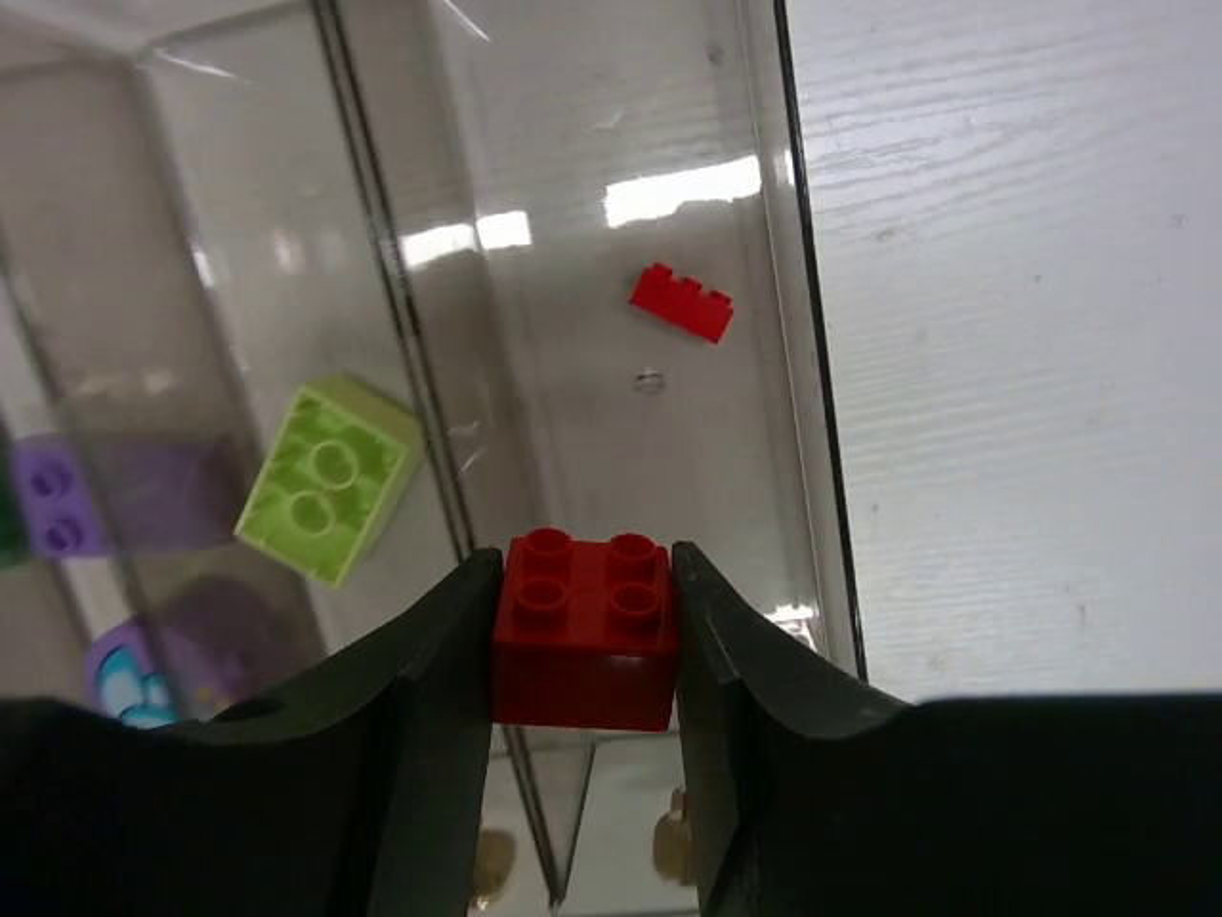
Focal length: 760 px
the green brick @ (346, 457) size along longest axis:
5.1 centimeters
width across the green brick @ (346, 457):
3.4 centimeters
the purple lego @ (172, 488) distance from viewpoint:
20.5 centimeters
